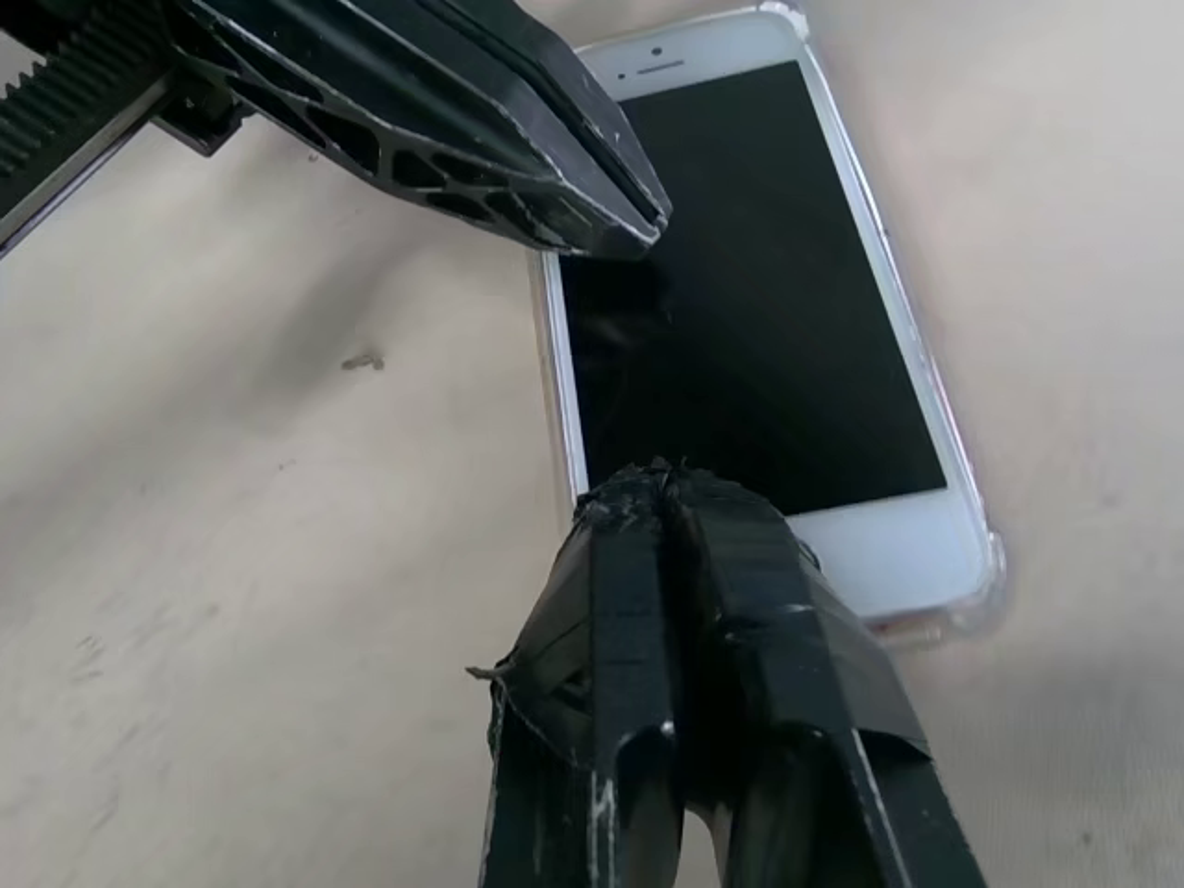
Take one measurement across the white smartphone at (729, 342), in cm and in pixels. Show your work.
Real size ≈ 6.0 cm
Edge pixels: (551, 406), (899, 281)
Apparent size = √((899 − 551)² + (406 − 281)²) = 370 px
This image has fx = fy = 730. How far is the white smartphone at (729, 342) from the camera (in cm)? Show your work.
Distance = focal length × real size ÷ apparent size = 730 × 6.0 ÷ 370 = 11.8 cm
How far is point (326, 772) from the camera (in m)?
0.110
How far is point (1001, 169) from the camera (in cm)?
12.4
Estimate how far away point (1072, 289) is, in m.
0.115
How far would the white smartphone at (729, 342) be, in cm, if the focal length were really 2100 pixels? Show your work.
Distance = focal length × real size ÷ apparent size = 2100 × 6.0 ÷ 370 = 34.1 cm
